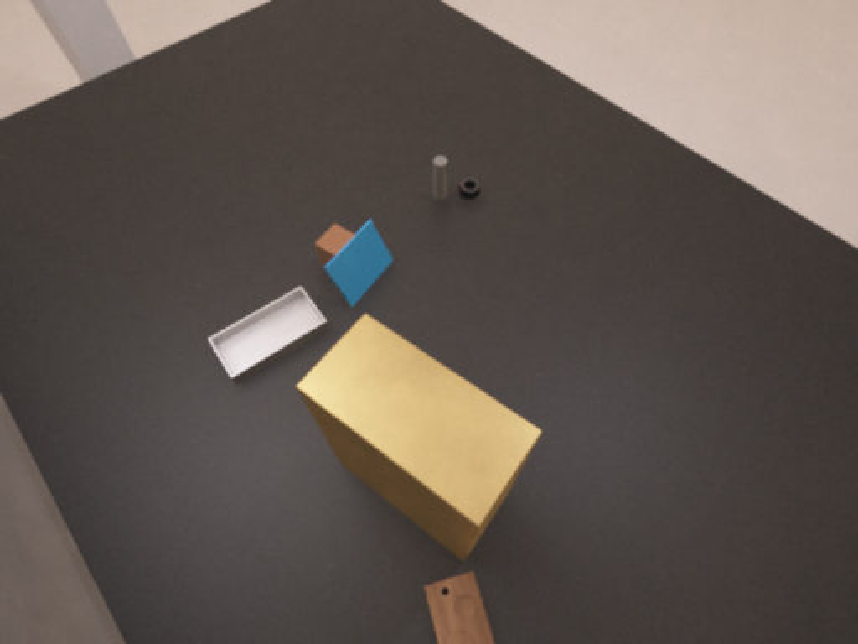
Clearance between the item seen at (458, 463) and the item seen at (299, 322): 0.151 m
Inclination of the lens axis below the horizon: 60 deg
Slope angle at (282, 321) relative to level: 1 deg
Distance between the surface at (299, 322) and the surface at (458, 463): 0.422 m
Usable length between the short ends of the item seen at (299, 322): 0.142 m
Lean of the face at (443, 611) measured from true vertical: 90 deg
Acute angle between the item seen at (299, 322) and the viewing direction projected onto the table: 54 deg
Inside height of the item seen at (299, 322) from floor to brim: 0.019 m
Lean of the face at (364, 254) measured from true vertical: 27 deg
